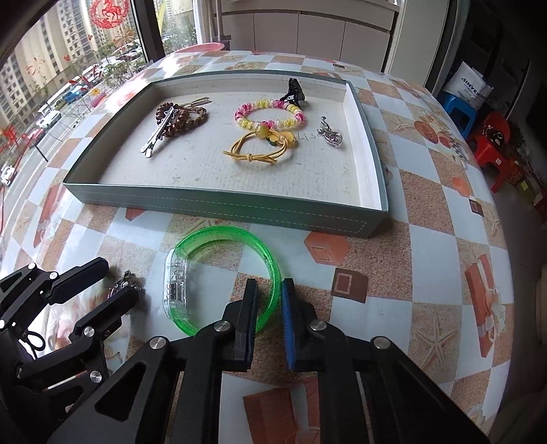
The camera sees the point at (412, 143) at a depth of 20.0 cm.
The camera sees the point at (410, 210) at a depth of 15.5 cm.
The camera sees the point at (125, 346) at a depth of 10.7 cm.
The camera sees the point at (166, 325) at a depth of 11.7 cm.
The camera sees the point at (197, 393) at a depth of 4.5 cm.
